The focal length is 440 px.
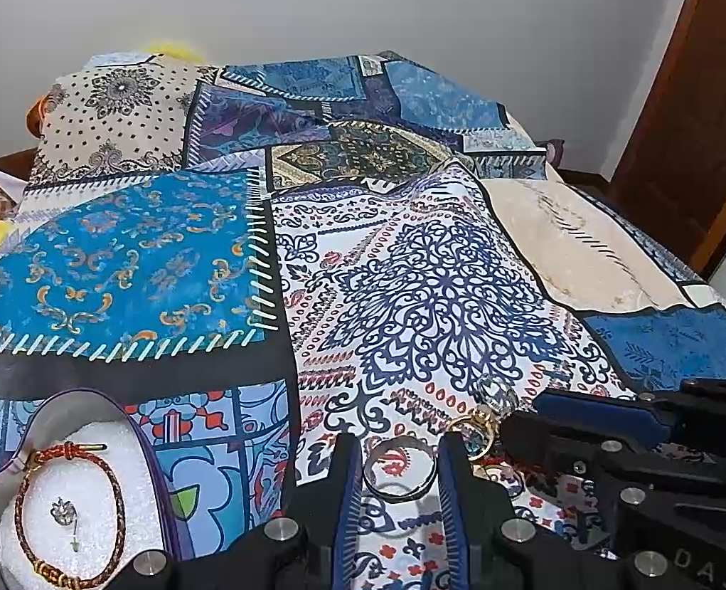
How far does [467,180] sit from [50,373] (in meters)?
0.31

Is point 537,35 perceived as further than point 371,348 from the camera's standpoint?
Yes

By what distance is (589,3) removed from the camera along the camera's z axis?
1.37 meters

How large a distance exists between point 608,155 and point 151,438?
8.054 feet

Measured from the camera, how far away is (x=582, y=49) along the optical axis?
1526 millimetres

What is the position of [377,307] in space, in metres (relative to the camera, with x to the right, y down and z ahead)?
(0.007, 0.006, 0.216)

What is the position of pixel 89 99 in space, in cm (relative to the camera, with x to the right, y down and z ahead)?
(-37.8, -27.5, 47.0)

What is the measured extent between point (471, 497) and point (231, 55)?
4.904ft

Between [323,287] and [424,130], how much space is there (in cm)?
43.7

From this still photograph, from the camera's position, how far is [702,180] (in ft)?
4.62

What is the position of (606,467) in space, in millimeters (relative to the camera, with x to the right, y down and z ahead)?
(67, 47, 101)

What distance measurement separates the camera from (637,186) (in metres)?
1.82

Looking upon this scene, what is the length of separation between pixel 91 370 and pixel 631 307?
339 millimetres

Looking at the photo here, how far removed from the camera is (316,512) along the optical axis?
0.276ft

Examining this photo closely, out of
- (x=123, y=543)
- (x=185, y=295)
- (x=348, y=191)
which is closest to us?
(x=123, y=543)

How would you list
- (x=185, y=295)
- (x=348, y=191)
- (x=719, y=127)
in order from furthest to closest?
(x=719, y=127) → (x=348, y=191) → (x=185, y=295)

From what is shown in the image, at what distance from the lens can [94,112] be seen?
46.7 cm

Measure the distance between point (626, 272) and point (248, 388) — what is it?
28.2 centimetres

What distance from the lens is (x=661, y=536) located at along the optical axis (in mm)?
70

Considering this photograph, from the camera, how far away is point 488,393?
0.18 m

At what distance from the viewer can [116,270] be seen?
0.844ft

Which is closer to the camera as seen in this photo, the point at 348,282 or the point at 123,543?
the point at 123,543

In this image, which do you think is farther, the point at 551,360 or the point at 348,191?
the point at 348,191
